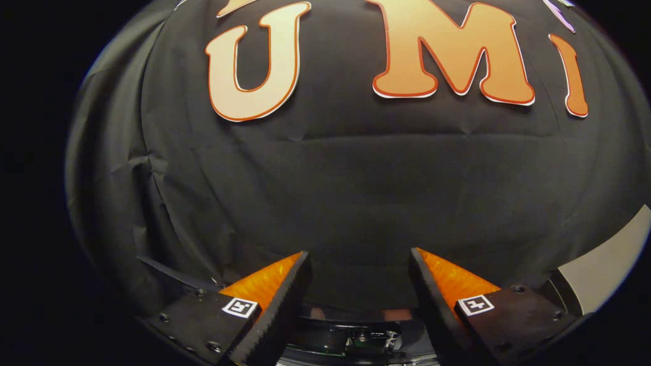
What distance separates point 421,83 from point 507,254 in metres? -> 0.559 metres
What distance separates point 410,239 from point 417,29 in metres? -> 0.512 metres
What distance separates point 222,62 from point 512,84 in metres? -> 0.651 metres
Which object, point 410,239 or point 417,29, has more distance to the camera? -> point 410,239
What distance separates point 533,224 from the camera in metres? -> 0.321 metres
does point 222,62 exceed 0.6 metres in distance from the camera
Reply YES or NO. -> NO
Depth-wise, which is further back, point 507,254 or point 512,84? -> point 507,254
